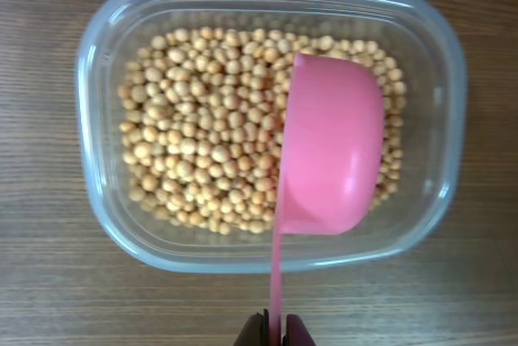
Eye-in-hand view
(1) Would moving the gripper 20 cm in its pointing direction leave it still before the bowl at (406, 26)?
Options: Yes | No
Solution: No
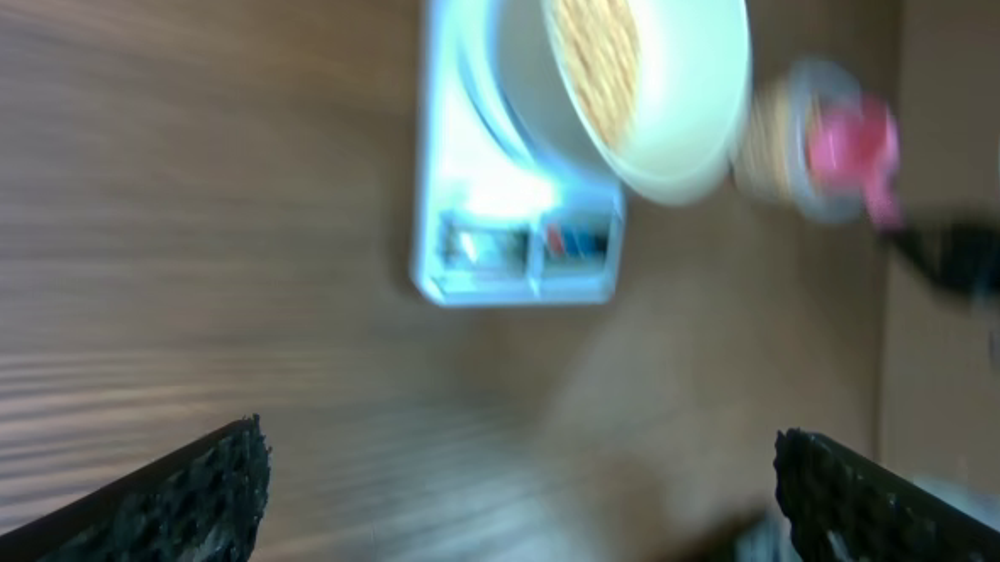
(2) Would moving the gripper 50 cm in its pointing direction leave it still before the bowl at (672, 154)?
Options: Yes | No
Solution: No
